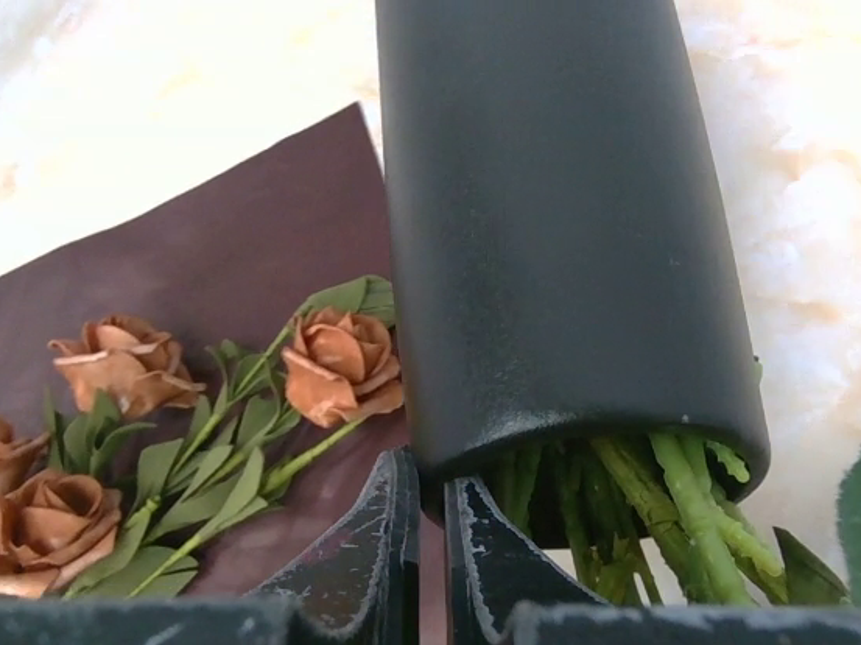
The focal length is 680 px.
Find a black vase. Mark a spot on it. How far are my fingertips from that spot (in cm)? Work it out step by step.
Where the fingertips would meet: at (434, 471), depth ≈ 14.9 cm
Black vase: at (573, 307), depth ≈ 12.6 cm
Ahead = object depth - fingertip depth = 12.6 - 14.9 = -2.3 cm
Right of the fingertips ≈ 2.7 cm
Down from the fingertips ≈ -3.4 cm
Distance = √(ahead² + right² + down²) = √((-2.3)² + 2.7² + (-3.4)²) = 4.9 cm
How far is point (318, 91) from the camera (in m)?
0.320
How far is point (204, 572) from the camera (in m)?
0.257
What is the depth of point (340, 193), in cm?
29.8
